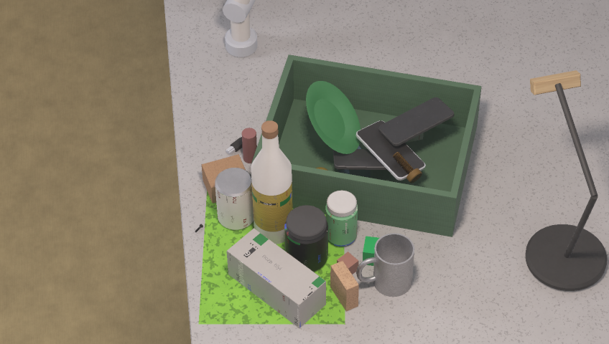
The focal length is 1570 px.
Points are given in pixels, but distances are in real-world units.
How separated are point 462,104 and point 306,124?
0.326m

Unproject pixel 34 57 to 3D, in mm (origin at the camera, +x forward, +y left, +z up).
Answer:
(4512, 778, 329)

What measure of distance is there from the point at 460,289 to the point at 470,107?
0.416 metres

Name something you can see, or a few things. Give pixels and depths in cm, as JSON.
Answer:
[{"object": "box", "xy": [344, 286], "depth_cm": 289.9}, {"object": "bottle", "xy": [271, 186], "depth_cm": 291.7}]

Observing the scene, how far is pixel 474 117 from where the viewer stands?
3101mm

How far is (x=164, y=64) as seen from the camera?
4489 millimetres

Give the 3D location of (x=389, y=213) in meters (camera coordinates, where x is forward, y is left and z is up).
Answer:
(3.049, -0.165, -0.080)

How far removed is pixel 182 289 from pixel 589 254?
130.0 centimetres

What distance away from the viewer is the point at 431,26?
3.439 metres

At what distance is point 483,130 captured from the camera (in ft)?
10.626

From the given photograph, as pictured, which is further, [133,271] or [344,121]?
[133,271]

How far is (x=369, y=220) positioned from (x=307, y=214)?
177 mm

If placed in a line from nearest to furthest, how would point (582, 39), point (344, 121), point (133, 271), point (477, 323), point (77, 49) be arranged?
point (477, 323)
point (344, 121)
point (582, 39)
point (133, 271)
point (77, 49)

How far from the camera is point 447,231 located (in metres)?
3.049

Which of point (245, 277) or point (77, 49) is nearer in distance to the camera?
point (245, 277)

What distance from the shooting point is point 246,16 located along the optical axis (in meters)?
3.293

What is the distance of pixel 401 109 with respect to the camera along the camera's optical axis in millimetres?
3244

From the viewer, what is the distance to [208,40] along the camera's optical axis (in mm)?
3416
